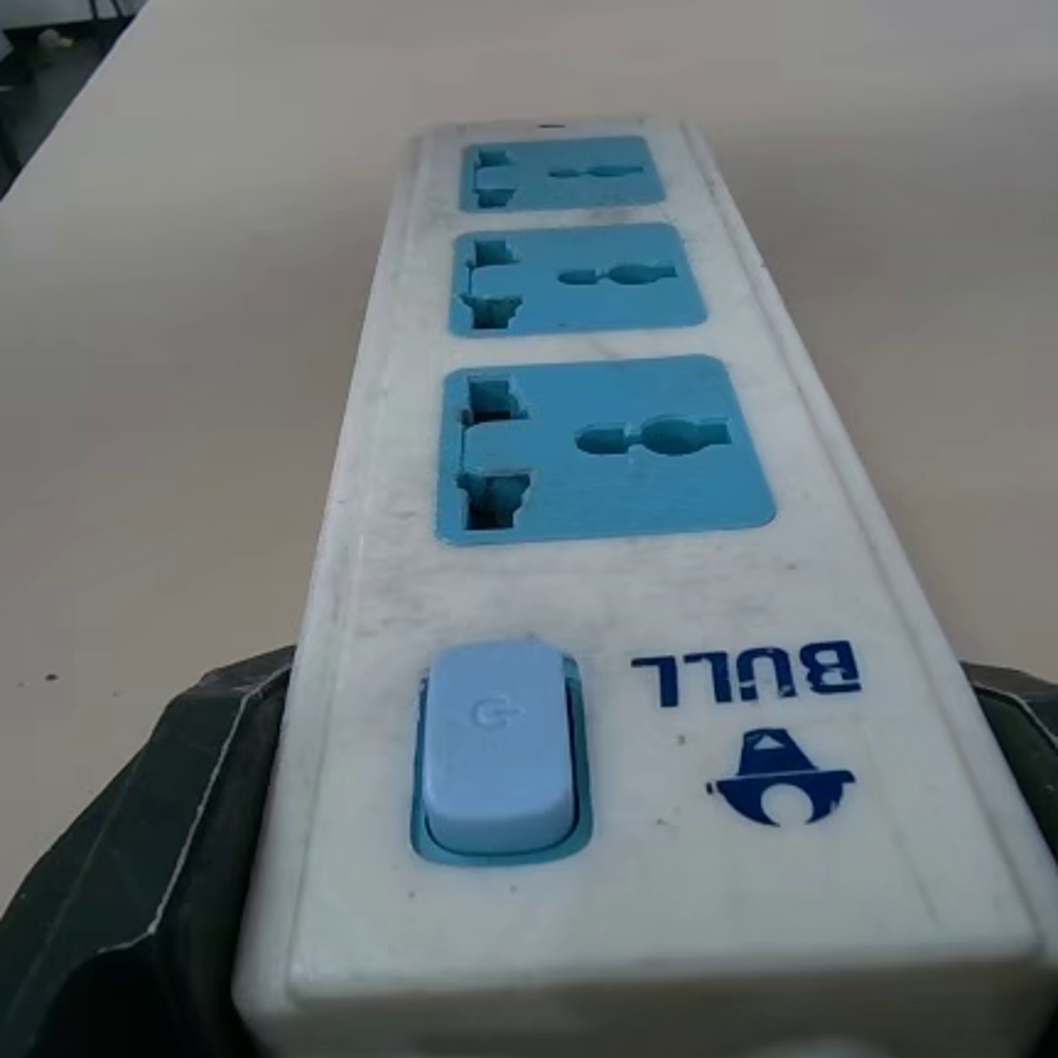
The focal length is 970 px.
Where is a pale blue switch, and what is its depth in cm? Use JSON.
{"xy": [499, 735], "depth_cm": 6.9}
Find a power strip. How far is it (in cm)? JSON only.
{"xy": [646, 808], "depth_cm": 6.7}
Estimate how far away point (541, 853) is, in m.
0.065
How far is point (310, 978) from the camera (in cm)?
5.9
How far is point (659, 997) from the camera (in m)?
0.060
